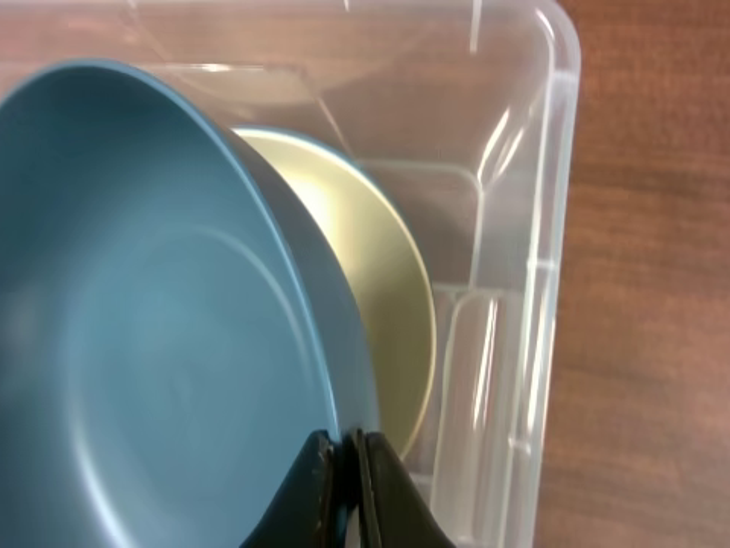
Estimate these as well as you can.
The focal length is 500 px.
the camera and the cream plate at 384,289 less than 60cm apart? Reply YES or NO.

YES

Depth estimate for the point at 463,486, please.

approximately 26.8cm

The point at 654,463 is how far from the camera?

approximately 25.5cm

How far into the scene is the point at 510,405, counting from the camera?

approximately 26.9cm

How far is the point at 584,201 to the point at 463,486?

approximately 17.0cm

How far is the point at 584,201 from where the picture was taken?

approximately 27.6cm

